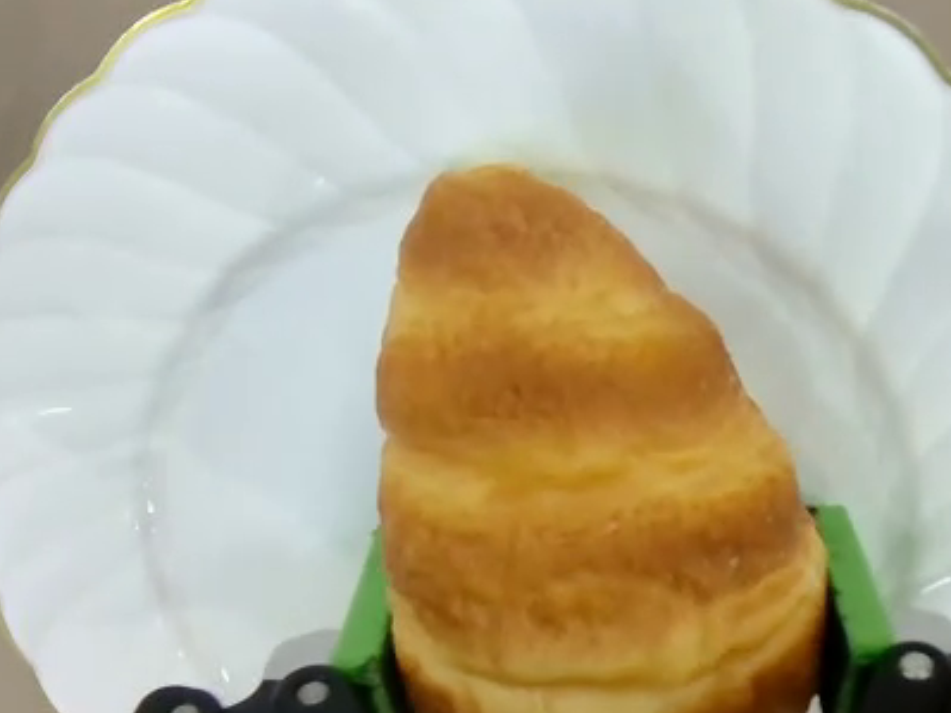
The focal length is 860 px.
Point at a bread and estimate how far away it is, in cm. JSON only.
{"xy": [601, 549], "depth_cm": 10.1}
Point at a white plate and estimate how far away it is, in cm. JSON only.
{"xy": [177, 294], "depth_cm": 13.4}
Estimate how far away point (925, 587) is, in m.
0.146
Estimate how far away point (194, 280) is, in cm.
13.4
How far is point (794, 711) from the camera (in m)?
0.109
